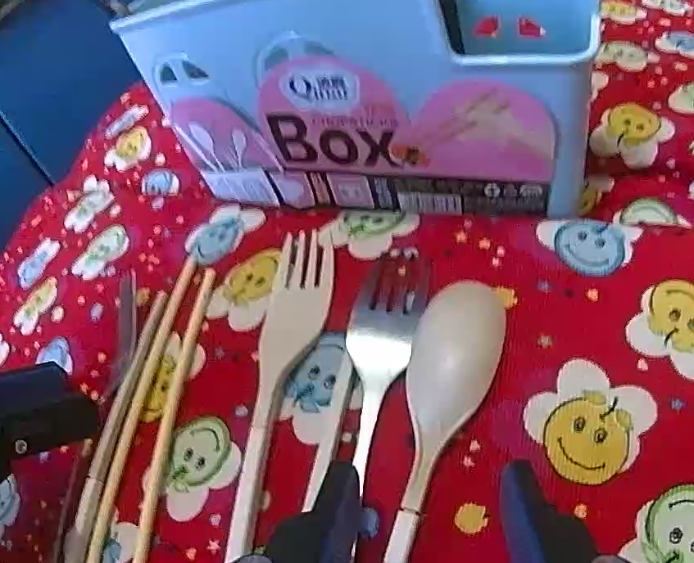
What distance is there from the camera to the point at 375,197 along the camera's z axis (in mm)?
210

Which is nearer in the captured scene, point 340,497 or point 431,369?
point 340,497

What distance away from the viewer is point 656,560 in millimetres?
98

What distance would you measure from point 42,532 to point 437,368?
0.179 metres

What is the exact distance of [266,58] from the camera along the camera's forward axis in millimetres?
166

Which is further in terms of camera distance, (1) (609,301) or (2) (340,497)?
(1) (609,301)

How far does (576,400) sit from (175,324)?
159mm

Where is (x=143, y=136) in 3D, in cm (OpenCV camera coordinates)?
(-15.1, -10.9, 33.8)

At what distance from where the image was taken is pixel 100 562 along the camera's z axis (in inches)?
5.88

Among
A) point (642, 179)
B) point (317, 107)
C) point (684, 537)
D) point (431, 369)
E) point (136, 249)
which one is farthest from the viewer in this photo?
point (136, 249)

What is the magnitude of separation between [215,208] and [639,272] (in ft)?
0.642

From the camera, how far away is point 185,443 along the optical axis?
0.170m

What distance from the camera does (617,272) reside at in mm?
156

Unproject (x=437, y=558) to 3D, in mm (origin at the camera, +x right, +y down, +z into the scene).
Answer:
(23, 75, 120)

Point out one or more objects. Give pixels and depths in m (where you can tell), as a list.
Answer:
- light blue utensil box (376, 81): 0.160 m
- cream fork (283, 352): 0.171 m
- black spoon (447, 3)
- cream spoon (442, 385): 0.144 m

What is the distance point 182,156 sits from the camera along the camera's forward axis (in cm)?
31.6

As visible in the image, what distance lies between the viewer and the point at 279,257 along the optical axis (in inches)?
8.14

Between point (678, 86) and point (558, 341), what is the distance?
175 millimetres
